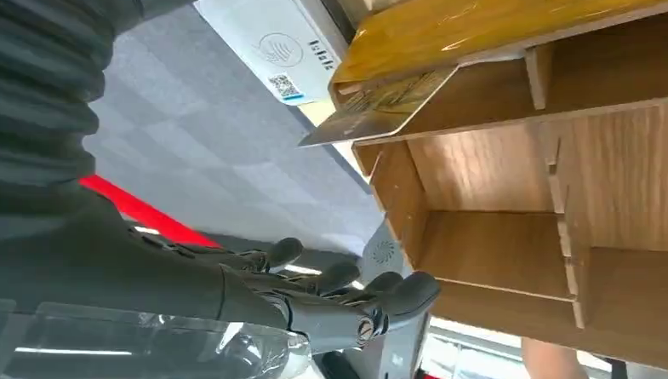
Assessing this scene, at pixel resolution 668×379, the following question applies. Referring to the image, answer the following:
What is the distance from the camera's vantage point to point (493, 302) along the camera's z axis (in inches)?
9.21

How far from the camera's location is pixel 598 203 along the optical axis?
0.653ft

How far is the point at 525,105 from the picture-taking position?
0.500ft

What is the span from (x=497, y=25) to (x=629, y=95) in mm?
54

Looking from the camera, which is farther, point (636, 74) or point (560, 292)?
point (560, 292)

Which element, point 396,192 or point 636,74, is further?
point 396,192

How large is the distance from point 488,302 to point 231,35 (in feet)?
0.816

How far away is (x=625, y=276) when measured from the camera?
0.651ft

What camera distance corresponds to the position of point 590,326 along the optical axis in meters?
0.195

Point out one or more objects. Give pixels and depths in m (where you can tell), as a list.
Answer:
- yellowish card [380,112]
- white card sensor [280,46]: 0.245 m

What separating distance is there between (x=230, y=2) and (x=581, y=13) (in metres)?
0.191

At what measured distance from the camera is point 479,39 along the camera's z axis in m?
0.148

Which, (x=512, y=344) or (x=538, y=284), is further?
(x=512, y=344)

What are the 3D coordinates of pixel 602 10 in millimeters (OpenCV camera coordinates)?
(88, -59, 117)

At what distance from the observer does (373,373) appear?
1159 millimetres

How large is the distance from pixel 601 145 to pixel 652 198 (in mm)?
38

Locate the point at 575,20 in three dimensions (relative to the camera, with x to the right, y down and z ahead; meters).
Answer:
(0.082, -0.058, 0.122)

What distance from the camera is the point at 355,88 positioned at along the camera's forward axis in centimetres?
19.2
